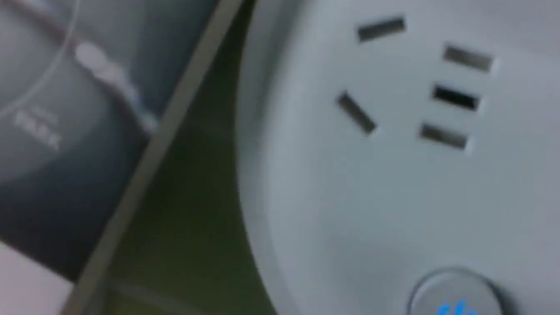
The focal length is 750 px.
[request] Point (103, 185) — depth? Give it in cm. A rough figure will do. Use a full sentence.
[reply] Along the camera's viewing axis, point (103, 185) is 13 cm out.
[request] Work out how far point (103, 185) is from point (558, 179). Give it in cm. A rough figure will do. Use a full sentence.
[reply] From point (103, 185) to point (558, 179) it is 7 cm.
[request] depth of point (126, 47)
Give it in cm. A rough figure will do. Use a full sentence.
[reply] Measured from the camera, point (126, 47) is 12 cm away.
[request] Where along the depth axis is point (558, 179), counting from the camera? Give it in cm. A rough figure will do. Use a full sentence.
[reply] From the viewpoint of this photo, point (558, 179) is 12 cm away.
